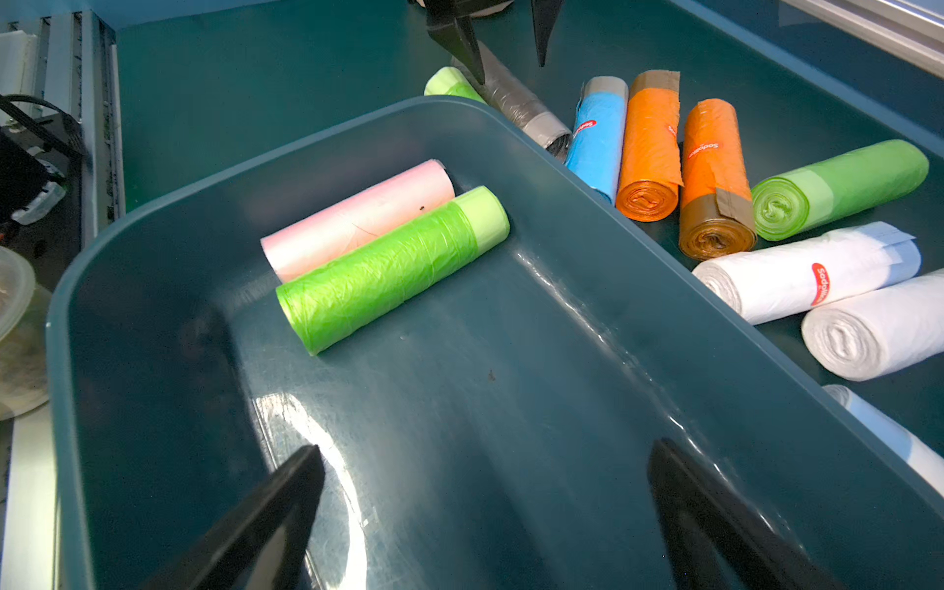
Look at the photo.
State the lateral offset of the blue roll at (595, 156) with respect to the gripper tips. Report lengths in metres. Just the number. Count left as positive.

-0.094

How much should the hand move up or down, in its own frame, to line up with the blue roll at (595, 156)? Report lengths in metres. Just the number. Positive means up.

0.052

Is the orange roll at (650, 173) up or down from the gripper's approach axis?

up

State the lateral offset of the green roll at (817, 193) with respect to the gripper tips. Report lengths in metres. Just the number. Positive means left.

-0.256

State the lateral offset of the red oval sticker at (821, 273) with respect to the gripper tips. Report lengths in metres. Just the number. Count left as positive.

-0.224

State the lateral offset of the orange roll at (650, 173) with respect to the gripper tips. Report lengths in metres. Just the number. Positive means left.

-0.136

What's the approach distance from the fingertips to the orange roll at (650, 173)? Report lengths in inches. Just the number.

8.3

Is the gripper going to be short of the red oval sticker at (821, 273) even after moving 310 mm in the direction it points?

No

